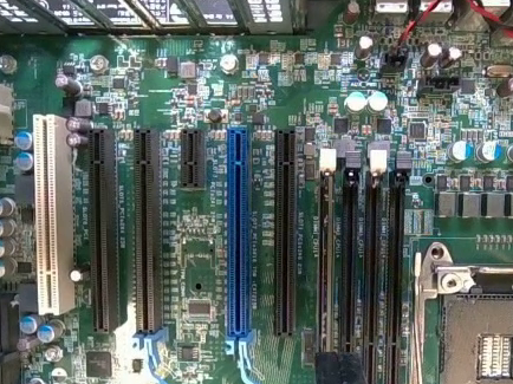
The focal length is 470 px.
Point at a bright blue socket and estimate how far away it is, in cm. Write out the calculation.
Pixel: (238, 229)
Endpoints: (238, 127), (238, 339)
Span in the image = 339 - 127 = 212 px
True span ≈ 9.0 cm
Depth = focal length * true span / span in the image = 470 * 9.0 / 212 = 20.0 cm
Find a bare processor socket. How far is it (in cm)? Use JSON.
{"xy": [494, 346], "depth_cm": 20.8}
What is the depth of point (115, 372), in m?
0.214
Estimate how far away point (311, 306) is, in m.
0.210
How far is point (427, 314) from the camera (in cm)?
20.8
